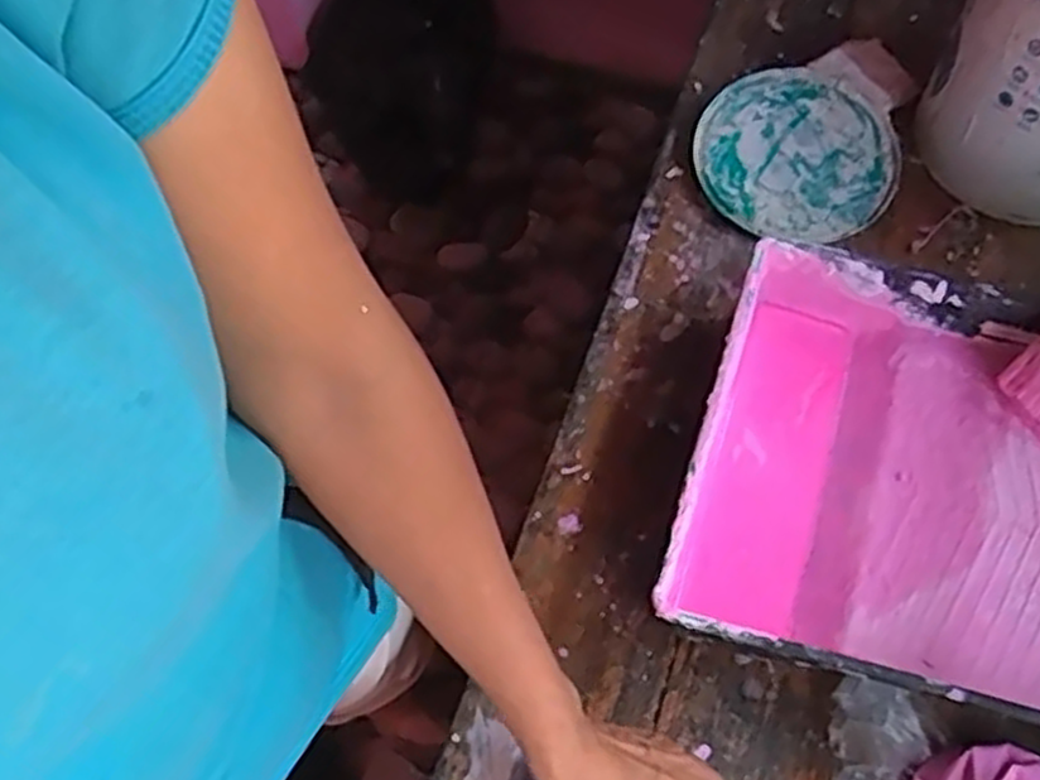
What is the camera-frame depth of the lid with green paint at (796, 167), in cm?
74.8
